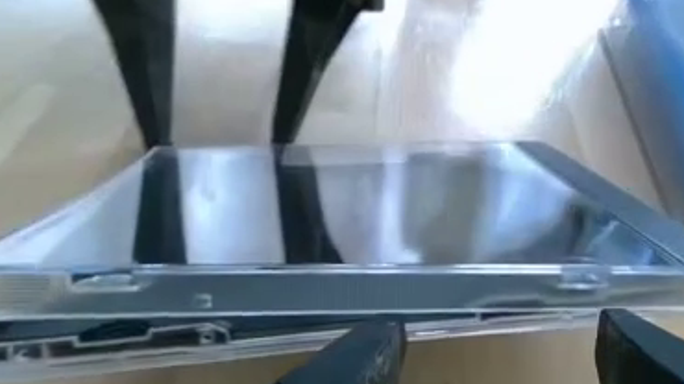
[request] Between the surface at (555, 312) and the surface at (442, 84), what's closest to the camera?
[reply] the surface at (555, 312)
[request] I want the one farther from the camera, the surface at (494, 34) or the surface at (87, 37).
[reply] the surface at (494, 34)
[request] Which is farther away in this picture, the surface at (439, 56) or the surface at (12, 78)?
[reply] the surface at (439, 56)
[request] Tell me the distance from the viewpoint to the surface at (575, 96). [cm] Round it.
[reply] 31 cm
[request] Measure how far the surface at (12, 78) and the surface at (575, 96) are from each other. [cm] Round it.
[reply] 27 cm
